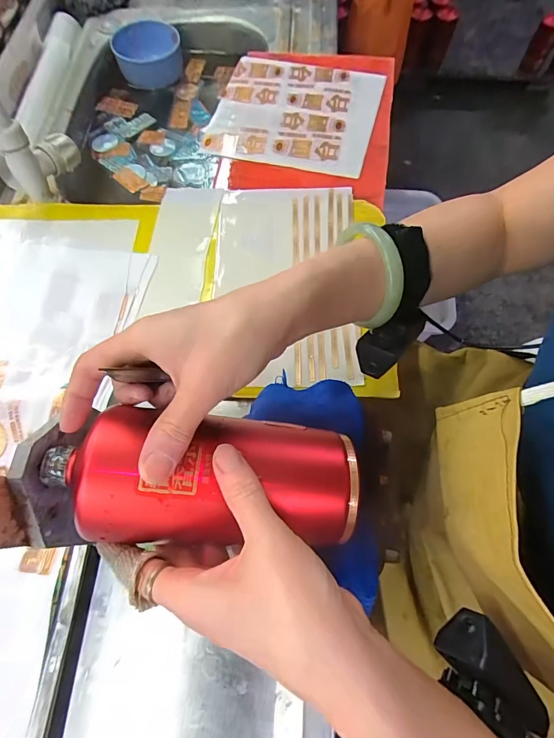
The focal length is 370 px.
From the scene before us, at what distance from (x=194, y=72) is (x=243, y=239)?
0.435 meters

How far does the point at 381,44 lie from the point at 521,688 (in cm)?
123.1

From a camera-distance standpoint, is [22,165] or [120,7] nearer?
[22,165]

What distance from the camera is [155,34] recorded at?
2.034 ft

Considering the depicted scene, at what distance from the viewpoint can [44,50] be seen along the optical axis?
56.9 cm

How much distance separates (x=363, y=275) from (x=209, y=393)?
12.6 cm

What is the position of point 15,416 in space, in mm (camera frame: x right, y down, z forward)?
(-248, 45, 353)

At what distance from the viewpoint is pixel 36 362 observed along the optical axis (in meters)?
0.382

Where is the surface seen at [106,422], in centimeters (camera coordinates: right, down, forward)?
(-10.9, 3.4, 23.9)

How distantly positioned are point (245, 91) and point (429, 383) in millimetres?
483

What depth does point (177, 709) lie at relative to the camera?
0.917 ft

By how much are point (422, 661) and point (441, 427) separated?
272 millimetres

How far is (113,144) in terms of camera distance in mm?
584

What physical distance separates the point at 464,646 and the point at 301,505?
12.1cm

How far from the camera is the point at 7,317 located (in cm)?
40.9

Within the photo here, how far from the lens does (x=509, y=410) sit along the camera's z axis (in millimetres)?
193

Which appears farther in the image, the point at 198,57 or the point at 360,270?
the point at 198,57

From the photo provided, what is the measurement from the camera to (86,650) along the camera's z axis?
0.297 m

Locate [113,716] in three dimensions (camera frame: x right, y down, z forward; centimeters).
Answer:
(-12.3, 26.1, 28.1)

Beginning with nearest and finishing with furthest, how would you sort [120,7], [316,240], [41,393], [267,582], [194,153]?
[267,582] < [41,393] < [316,240] < [194,153] < [120,7]

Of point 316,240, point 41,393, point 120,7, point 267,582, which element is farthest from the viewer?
point 120,7

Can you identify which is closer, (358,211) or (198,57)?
(358,211)

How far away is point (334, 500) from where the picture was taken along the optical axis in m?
0.243
